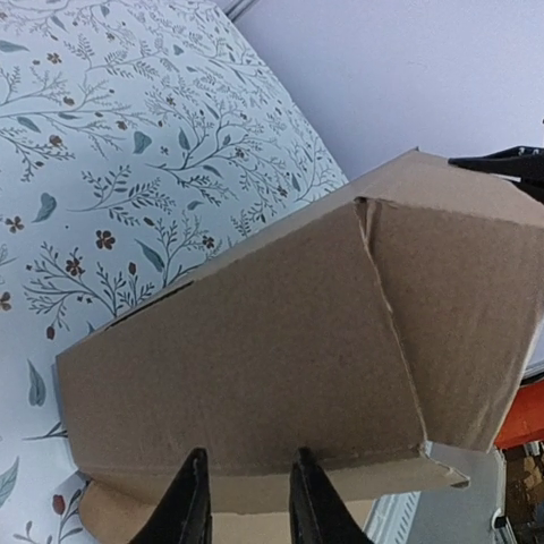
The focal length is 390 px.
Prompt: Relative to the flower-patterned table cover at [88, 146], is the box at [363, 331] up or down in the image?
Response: down

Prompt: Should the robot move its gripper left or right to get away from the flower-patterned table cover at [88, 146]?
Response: right

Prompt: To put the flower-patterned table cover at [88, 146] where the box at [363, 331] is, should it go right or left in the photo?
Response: right

